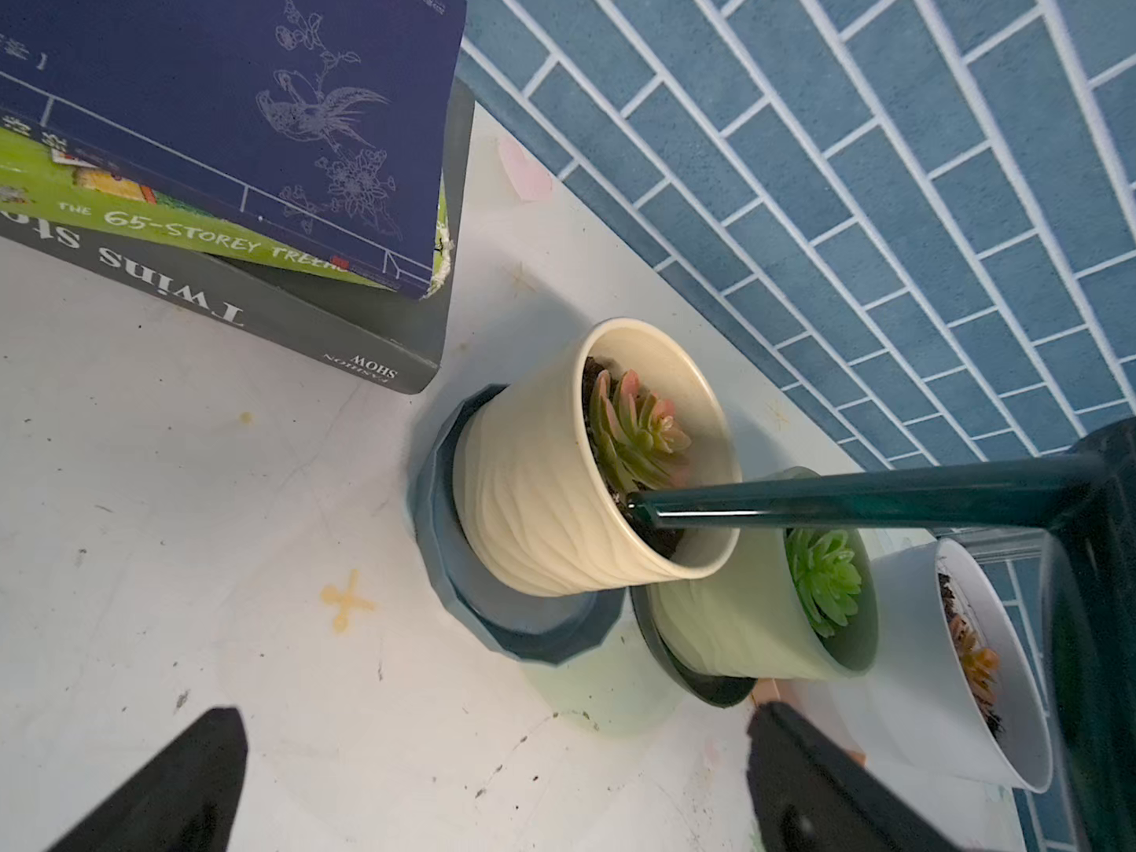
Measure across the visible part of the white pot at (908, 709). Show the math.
True span ≈ 12.4 cm
Opposite edges: (934, 772), (974, 562)
Span in pixels = √((974 − 934)² + (772 − 562)²) = 214 px
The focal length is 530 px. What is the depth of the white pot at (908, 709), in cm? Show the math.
Distance from the camera = focal length × true span ÷ span in pixels = 530 × 12.4 ÷ 214 = 30.7 cm
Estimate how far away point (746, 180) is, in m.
0.41
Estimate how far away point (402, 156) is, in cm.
20.7
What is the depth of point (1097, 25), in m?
0.30
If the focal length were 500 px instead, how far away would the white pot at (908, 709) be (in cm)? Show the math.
Distance from the camera = focal length × true span ÷ span in pixels = 500 × 12.4 ÷ 214 = 29.0 cm
